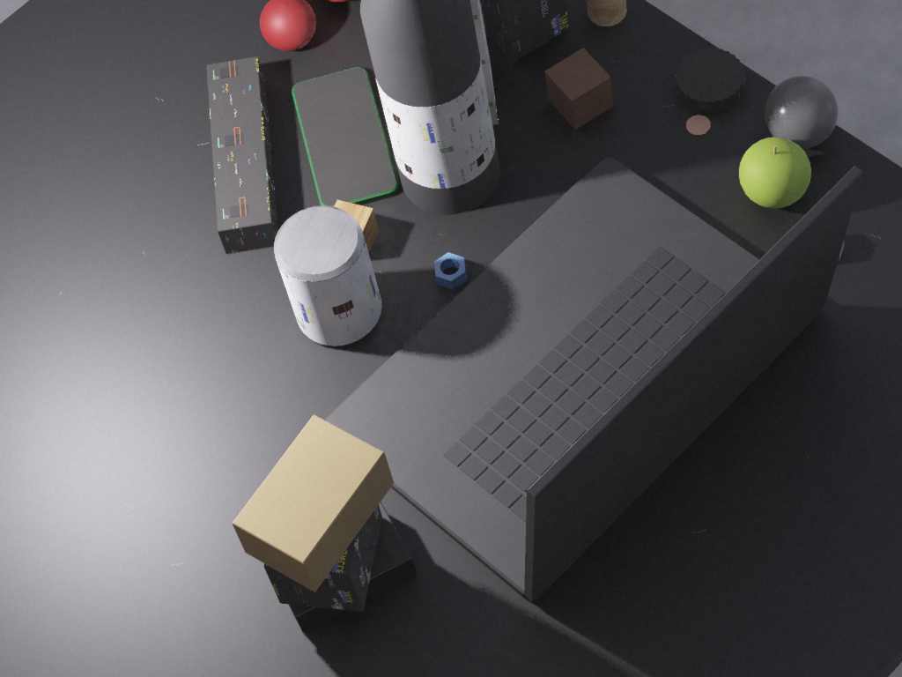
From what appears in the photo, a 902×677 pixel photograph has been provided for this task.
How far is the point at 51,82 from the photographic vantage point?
2082mm

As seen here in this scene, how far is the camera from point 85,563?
181.4 cm

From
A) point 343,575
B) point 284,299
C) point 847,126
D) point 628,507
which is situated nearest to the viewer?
point 343,575

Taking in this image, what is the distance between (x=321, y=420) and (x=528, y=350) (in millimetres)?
241

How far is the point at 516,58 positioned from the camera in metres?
2.024

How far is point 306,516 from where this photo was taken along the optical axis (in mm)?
1642

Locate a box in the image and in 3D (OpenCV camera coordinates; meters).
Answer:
[241, 155], at (-0.184, -0.161, 1.964)

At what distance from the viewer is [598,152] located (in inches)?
77.32

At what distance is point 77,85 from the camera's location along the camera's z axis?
2.076 metres

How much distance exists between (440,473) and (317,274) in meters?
0.189

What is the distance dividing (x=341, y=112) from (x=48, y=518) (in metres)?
0.456

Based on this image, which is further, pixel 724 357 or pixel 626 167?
pixel 626 167

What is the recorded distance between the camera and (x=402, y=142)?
6.155 ft

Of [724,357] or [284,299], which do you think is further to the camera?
[284,299]

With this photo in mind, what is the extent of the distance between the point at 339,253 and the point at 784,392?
1.243 ft

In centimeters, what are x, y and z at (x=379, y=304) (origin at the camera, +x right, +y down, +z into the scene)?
(-6.1, -2.9, 189.0)

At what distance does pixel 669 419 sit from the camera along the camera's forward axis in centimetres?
169.0

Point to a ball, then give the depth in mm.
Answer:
(802,111), 1890 mm

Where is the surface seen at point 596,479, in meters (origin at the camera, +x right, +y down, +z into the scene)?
(0.107, 0.103, 1.641)
